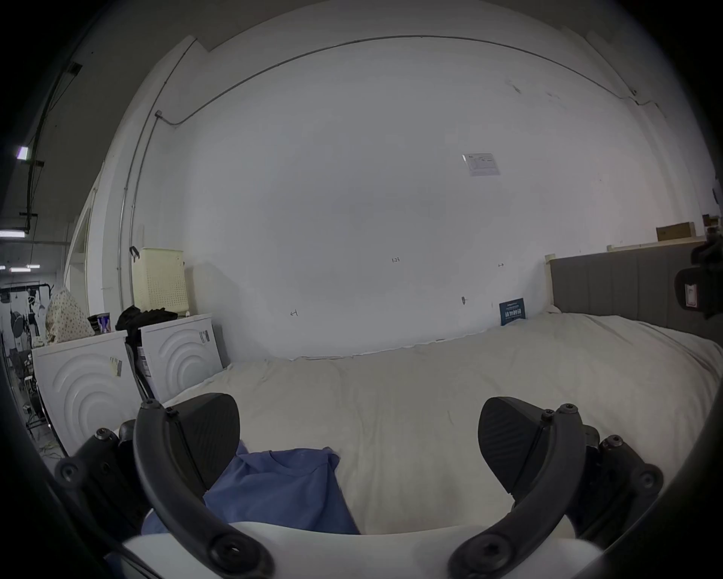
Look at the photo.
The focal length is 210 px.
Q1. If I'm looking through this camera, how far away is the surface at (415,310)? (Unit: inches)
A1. Roughly 45.0 inches.

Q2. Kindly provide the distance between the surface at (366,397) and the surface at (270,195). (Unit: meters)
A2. approx 1.285 meters

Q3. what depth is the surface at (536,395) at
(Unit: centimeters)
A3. It's 37.6 centimeters away.

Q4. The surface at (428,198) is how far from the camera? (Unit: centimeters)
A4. About 111.1 centimeters from the camera.

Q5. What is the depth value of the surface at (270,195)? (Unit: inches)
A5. I'd say 48.5 inches.

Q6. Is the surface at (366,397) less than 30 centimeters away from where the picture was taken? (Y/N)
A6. N

